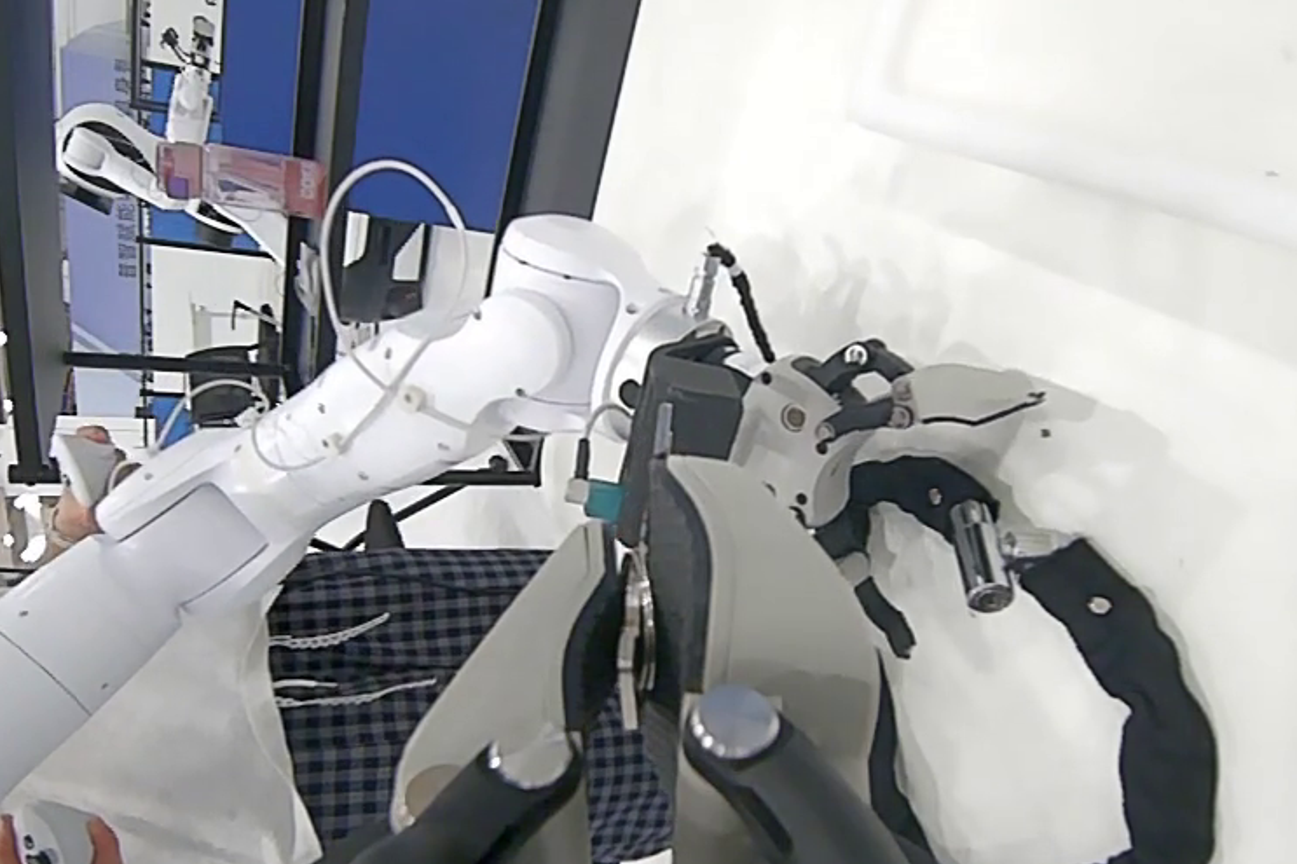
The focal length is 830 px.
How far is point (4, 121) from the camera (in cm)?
77.4
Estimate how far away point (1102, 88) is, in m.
0.294
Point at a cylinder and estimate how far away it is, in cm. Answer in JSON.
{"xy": [981, 557], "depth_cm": 35.3}
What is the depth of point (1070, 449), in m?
0.346
